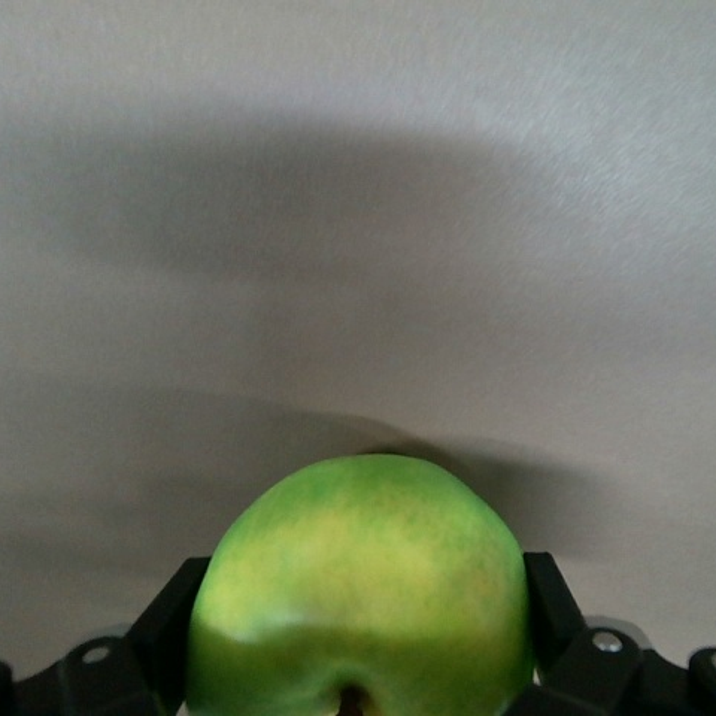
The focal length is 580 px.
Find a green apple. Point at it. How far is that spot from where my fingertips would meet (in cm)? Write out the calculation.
Where the fingertips would meet: pixel (369, 570), depth: about 16.4 cm
Green apple: pixel (366, 582), depth: about 11.2 cm
Forward = object depth - fingertip depth = 11.2 - 16.4 = -5.2 cm
Right of the fingertips: about 0.3 cm
Down from the fingertips: about -1.6 cm
Straight-line distance = sqrt(forward^2 + right^2 + down^2) = sqrt((-5.2)^2 + 0.3^2 + (-1.6)^2) = 5.4 cm
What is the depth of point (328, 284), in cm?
14.6
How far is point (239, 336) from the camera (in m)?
0.15
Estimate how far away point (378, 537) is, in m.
0.12
